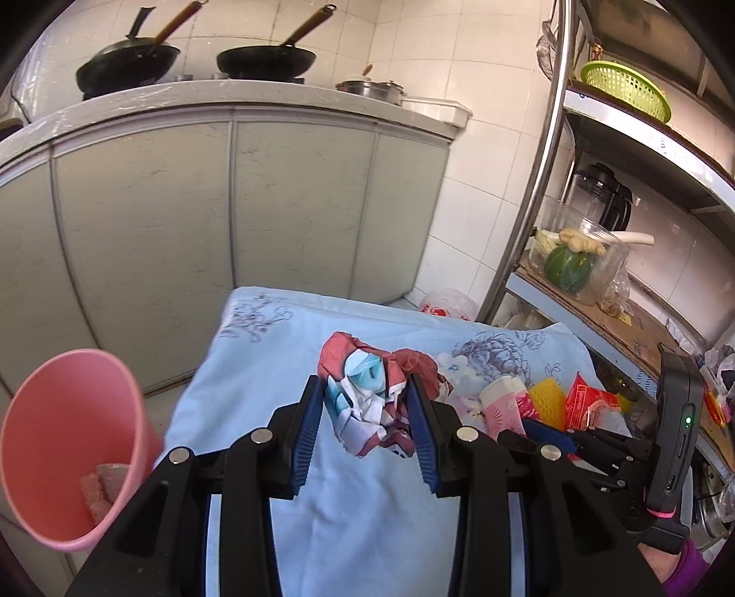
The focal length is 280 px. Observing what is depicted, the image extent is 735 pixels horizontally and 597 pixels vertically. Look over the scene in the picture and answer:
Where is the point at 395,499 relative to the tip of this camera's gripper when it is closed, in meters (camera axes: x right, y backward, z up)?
(0.023, -0.047, -0.106)

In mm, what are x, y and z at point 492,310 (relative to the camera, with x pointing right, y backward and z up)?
(274, -569, 3)

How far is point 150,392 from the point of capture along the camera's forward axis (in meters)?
0.619

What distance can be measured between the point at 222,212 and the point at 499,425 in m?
0.625

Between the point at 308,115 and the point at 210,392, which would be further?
the point at 308,115

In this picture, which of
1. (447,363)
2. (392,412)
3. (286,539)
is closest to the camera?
(392,412)

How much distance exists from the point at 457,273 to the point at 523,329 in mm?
489

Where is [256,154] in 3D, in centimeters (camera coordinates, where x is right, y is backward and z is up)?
(-23.4, -51.0, 33.8)

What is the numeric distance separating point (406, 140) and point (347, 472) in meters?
0.874

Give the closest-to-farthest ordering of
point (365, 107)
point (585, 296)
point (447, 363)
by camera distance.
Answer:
point (447, 363) → point (585, 296) → point (365, 107)

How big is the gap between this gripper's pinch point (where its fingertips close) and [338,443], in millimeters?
110

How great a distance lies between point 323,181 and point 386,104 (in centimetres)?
28.6

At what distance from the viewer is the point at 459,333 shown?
1.088ft

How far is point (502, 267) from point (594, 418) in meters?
0.380

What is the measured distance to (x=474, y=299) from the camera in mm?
1052

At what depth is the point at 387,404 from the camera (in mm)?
107

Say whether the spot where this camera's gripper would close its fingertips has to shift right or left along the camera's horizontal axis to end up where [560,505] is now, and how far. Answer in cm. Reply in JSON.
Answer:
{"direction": "right", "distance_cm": 4.6}

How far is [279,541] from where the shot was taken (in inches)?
5.36

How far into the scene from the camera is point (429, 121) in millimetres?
749

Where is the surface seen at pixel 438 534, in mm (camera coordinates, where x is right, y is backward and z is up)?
(54, -156, -164)

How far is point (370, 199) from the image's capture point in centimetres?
80.3

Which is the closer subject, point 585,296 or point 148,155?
point 148,155

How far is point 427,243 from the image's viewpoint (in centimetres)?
113.7

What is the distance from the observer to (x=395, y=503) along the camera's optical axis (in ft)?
0.575

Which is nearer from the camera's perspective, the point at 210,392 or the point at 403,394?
the point at 403,394

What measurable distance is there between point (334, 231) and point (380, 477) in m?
0.701

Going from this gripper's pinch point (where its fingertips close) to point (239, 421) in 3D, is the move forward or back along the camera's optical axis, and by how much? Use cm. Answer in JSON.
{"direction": "forward", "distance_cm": 7.6}
